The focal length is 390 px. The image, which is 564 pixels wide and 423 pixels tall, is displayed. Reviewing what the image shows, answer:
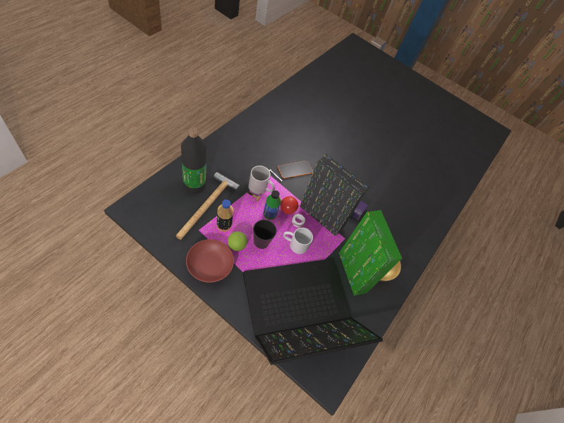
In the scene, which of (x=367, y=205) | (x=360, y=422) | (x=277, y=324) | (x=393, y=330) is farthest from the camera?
(x=393, y=330)

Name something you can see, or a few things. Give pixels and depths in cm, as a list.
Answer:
- laptop [302, 311]: 134.9 cm
- mug [301, 237]: 151.6 cm
- bottle [225, 216]: 138.3 cm

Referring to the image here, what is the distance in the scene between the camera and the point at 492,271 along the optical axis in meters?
2.457

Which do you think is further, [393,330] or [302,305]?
[393,330]

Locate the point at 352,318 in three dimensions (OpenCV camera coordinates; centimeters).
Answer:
(25.2, 38.0, 138.5)

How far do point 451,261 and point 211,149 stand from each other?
5.490 ft

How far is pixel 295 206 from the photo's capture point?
1525 millimetres

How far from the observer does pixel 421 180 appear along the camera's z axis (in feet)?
5.890

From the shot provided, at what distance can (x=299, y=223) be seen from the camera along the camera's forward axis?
153.3cm

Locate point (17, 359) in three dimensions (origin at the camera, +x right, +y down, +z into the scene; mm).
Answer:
(-1186, 664, 1750)

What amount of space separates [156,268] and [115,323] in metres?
0.333

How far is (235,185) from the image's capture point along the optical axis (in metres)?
1.566

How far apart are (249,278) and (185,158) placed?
47.8 centimetres

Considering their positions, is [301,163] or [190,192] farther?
[301,163]

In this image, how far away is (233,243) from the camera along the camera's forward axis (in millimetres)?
1394

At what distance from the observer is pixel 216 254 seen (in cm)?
141.7

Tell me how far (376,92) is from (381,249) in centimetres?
116.8

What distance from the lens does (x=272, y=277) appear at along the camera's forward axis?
1399 millimetres
